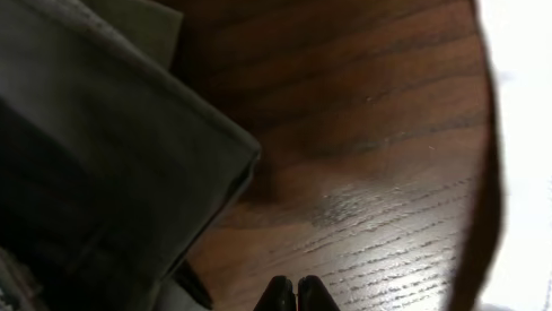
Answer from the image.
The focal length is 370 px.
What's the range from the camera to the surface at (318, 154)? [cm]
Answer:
Around 11.7 cm.
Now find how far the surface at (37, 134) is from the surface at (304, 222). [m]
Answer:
Around 0.078 m.
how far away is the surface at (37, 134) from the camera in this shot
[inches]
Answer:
Around 3.2 in.
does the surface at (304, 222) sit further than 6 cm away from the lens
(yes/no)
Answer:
Yes.
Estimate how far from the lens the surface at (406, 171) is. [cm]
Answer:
Around 11.5 cm.
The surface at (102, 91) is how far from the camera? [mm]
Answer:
Around 82 mm.
